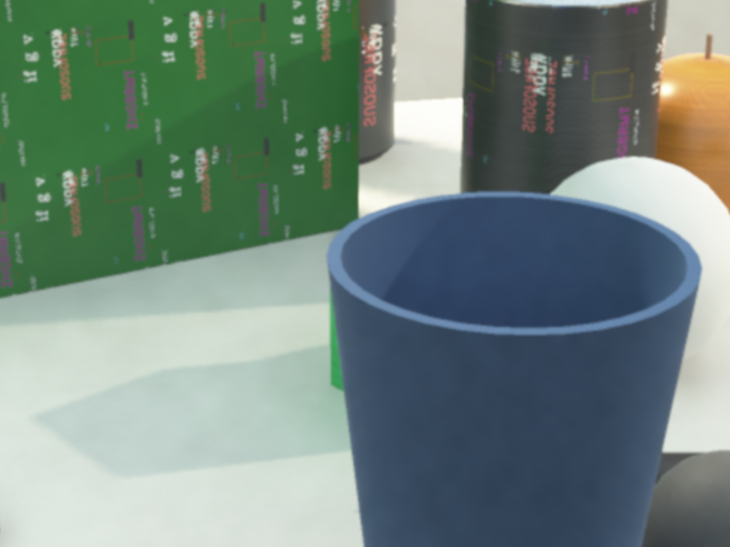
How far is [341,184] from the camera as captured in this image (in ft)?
2.107

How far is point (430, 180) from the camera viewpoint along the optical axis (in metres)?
0.706

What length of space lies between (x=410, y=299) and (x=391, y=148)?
37.6 centimetres

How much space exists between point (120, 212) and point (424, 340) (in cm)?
30.6

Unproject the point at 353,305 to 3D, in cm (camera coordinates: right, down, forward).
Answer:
(-0.2, 0.7, 32.4)

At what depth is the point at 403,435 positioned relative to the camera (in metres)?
0.327

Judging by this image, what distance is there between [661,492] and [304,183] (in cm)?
27.3

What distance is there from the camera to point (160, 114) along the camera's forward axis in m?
0.592

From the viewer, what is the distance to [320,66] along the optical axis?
619mm

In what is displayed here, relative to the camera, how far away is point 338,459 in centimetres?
47.7

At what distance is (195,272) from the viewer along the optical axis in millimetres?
609

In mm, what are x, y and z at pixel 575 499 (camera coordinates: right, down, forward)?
(43, 46, 327)

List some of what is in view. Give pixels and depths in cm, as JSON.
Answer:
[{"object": "cup", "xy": [506, 417], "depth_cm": 31.5}, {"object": "ball", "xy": [726, 537], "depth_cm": 37.9}, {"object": "can", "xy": [558, 68], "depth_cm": 56.6}]

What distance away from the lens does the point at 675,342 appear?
1.069 feet
